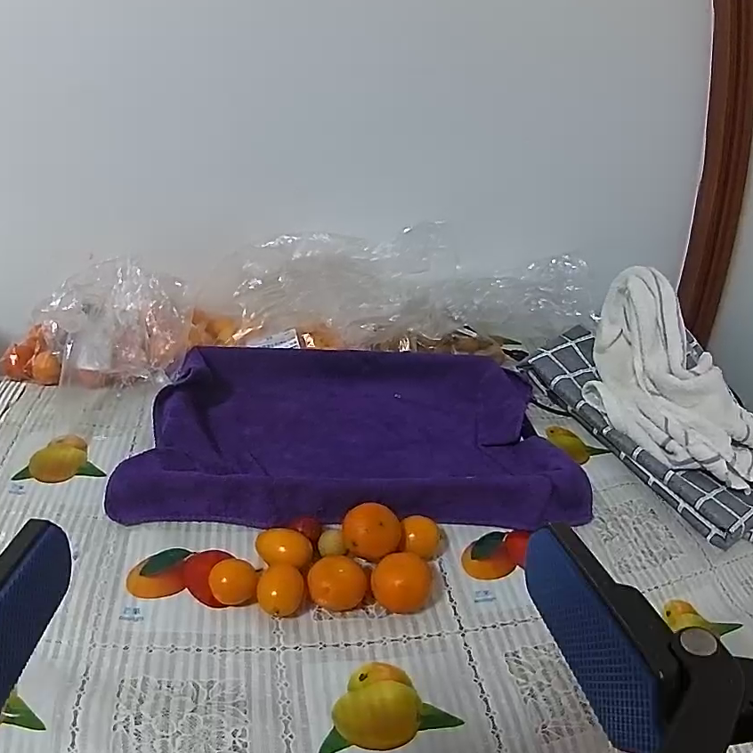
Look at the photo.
1. Within the frame, could more equal-width items be lined up side by side to the left of the purple towel at (261, 435) than to its right?
A) yes B) no
B
2. Is the purple towel at (261, 435) less or more of a hazard to an arm working on the right side of the view than to one on the left?
A) more B) less
B
